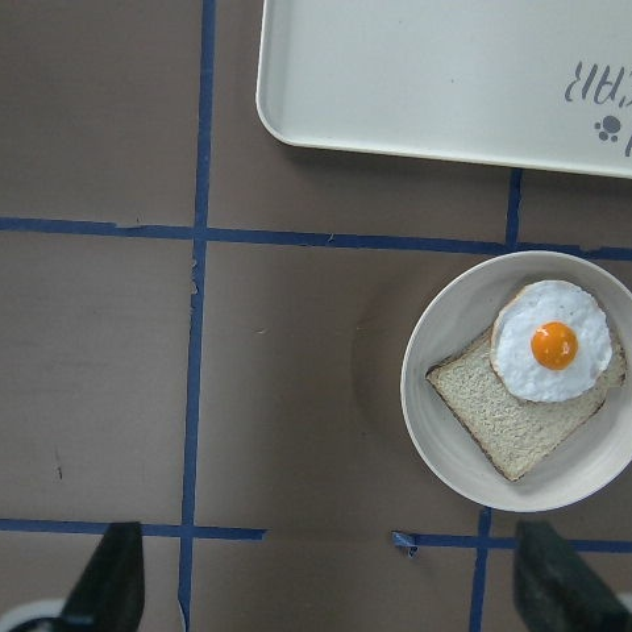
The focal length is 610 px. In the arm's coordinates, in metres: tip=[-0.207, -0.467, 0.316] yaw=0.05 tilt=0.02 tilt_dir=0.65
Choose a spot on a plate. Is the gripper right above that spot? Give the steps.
Plate: at (605, 444)
Going straight down, the gripper lands at: (285, 352)
Error right in the image ≈ 0.251 m
Error up in the image ≈ -0.075 m
Image right, in the arm's axes = (cos(yaw), sin(yaw)) = (cos(0.05), sin(0.05)) = (0.999, 0.050)
Image up, in the arm's axes = (-sin(yaw), cos(yaw)) = (-0.050, 0.999)
Move = error right · image right + error up · image up = 0.251 · (0.999, 0.050) + (-0.075) · (-0.050, 0.999) = (0.254, -0.062) m
Goal = tip + move = (-0.207, -0.467) + (0.254, -0.062) = (0.047, -0.529) m
Length of the move = √(0.254² + (-0.062)²) = 0.261 m
Lined up (within 0.02 m)? 0.261 ≥ 0.02, so no
